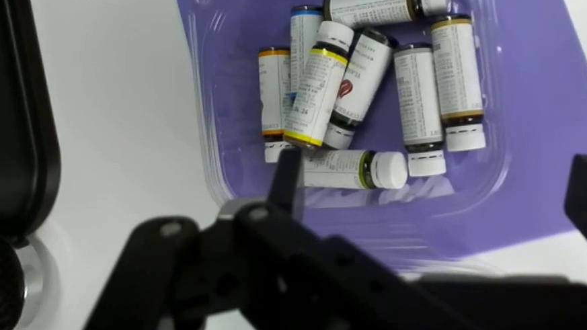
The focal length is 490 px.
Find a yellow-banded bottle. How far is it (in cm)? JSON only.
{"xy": [317, 100], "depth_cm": 29.7}
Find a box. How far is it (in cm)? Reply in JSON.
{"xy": [244, 9], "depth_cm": 36.8}
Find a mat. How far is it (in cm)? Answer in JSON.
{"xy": [549, 90], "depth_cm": 28.4}
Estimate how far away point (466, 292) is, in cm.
9.3
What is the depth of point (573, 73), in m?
0.279
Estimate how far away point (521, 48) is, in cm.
29.0
